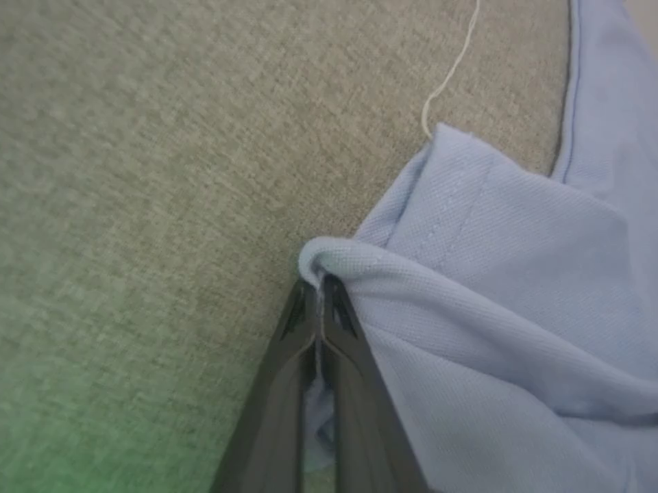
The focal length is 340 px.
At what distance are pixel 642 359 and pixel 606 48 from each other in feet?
0.48

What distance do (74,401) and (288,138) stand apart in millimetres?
76

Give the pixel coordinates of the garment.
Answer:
(509, 274)

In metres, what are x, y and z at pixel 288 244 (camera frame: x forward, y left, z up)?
(0.085, 0.010, 0.000)

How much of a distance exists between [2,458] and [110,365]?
27 millimetres

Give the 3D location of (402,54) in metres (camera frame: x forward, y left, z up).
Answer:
(0.102, -0.023, 0.060)

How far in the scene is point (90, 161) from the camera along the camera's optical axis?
7.0cm

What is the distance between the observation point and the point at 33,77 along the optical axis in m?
0.07

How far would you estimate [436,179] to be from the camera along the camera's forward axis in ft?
0.33

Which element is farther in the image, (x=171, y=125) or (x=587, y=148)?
(x=587, y=148)

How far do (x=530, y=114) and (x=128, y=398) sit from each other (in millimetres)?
155

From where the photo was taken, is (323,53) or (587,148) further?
(587,148)

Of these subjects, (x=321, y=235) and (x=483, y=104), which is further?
(x=483, y=104)

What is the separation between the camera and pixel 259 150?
8.3 cm

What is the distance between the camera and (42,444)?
0.07 metres

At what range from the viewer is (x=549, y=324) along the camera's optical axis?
4.76 inches

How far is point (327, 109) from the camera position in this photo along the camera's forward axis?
0.09 metres

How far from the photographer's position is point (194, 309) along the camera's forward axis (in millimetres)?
77
